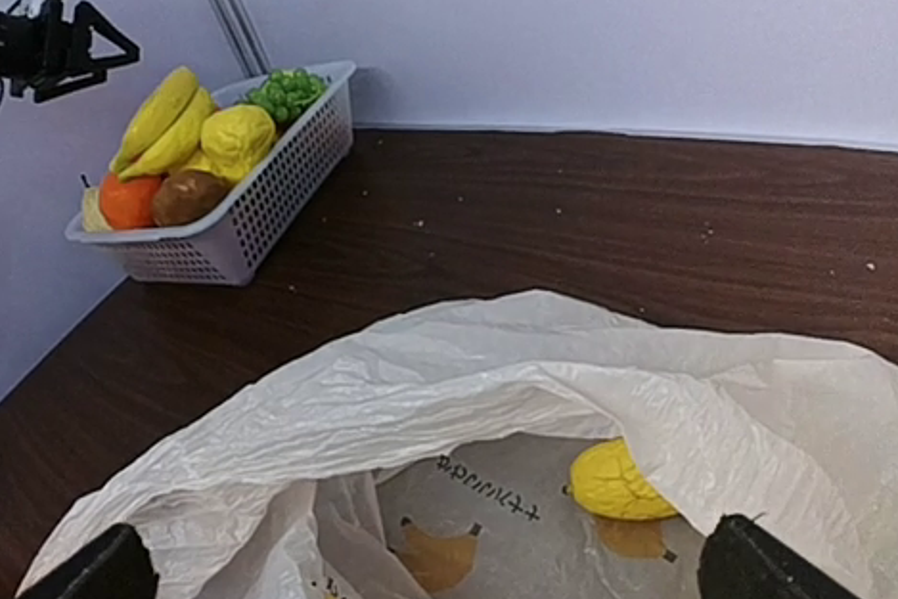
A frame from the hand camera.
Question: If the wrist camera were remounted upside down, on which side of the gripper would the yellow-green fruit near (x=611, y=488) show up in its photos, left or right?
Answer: left

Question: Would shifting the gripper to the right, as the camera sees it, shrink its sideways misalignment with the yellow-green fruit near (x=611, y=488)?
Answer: yes

